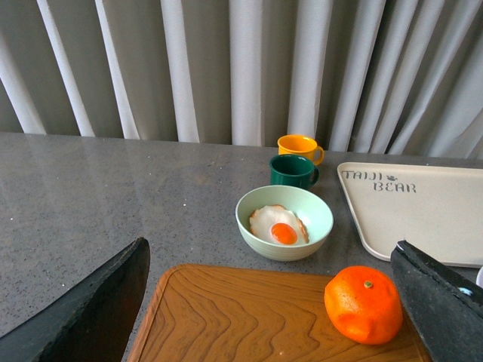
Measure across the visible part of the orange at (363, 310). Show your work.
Actual span ≈ 7.1 cm
Edges: (363, 266), (363, 343)
Apparent span = 343 - 266 = 77 px
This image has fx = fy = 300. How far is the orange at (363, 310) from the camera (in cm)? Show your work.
Distance from the camera = focal length * actual span / apparent span = 300 * 7.1 / 77 = 27.7 cm
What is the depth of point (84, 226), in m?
0.458
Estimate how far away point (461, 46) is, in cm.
55.4
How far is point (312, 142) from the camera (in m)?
0.590
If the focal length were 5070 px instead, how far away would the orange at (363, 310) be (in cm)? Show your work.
Distance from the camera = focal length * actual span / apparent span = 5070 * 7.1 / 77 = 467.5 cm
